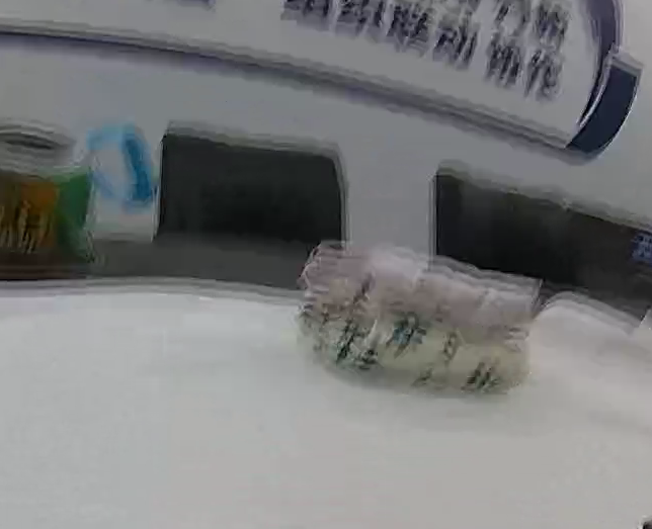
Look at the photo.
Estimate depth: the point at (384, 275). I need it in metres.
roughly 0.574 metres
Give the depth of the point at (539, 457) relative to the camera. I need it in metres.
roughly 0.508 metres
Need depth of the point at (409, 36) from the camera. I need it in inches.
roughly 121.1 inches
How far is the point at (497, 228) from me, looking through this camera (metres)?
roughly 1.991 metres
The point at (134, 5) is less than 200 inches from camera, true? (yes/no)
yes
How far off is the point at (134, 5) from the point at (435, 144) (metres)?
roughly 1.370 metres
